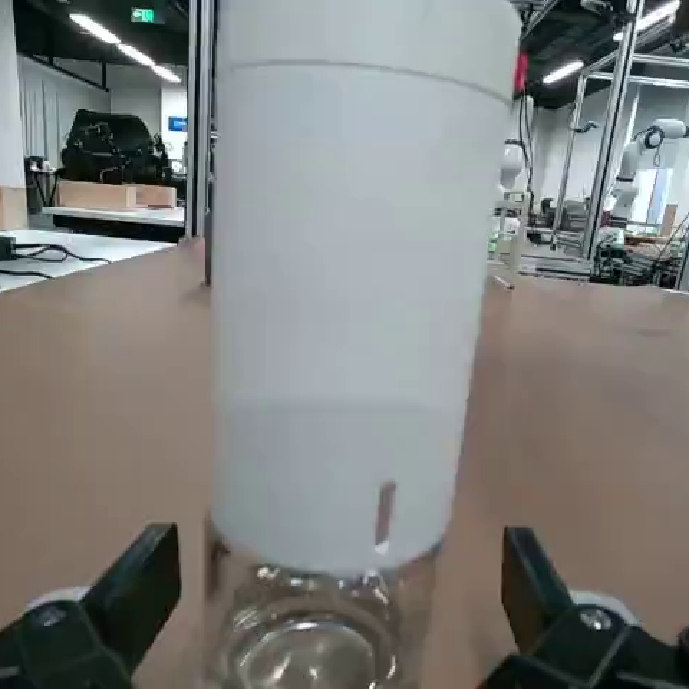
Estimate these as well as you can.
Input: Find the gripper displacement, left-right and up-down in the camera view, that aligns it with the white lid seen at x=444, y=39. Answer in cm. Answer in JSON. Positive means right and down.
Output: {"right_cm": 2.2, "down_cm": -11.4}
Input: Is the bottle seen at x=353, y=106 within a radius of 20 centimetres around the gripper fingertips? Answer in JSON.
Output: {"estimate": true}
